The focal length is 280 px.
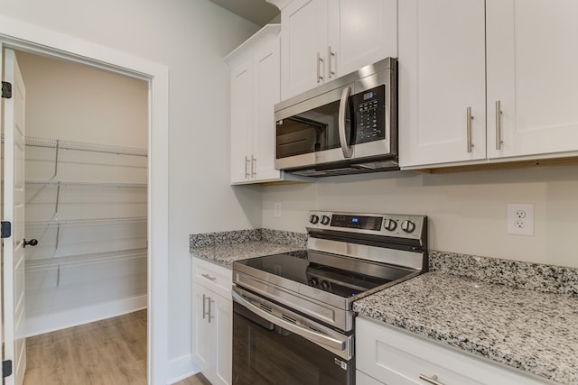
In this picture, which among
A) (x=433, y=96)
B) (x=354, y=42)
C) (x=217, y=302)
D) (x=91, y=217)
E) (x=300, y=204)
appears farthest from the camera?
(x=91, y=217)

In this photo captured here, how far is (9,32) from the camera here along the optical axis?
1.43m

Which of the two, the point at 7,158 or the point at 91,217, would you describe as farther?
the point at 91,217

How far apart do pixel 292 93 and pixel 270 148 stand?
15.2 inches

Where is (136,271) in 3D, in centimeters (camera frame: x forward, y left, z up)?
(322, 172, -90)

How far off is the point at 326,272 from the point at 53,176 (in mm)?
2841

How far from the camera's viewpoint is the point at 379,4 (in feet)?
4.13

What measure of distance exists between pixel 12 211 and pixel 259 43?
5.84 ft

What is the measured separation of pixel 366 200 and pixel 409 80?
2.40 ft

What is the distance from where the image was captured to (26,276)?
2.60 meters

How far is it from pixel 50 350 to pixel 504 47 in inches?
139

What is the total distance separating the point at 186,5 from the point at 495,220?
2.35 meters

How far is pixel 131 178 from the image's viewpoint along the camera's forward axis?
3.19 meters

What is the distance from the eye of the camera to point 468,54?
1013 mm

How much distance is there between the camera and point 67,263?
2797 mm

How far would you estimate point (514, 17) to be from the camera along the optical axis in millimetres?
914

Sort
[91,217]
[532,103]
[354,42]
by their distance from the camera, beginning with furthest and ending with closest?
[91,217] > [354,42] > [532,103]

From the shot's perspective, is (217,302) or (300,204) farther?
(300,204)

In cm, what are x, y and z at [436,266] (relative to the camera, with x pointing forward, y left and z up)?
(135, -70, -35)

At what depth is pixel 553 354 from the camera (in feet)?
2.10

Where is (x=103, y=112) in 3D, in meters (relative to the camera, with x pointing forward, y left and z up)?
(3.02, 1.97, 0.85)

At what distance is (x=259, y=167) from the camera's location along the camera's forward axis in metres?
1.98

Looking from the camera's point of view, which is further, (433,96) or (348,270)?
(348,270)
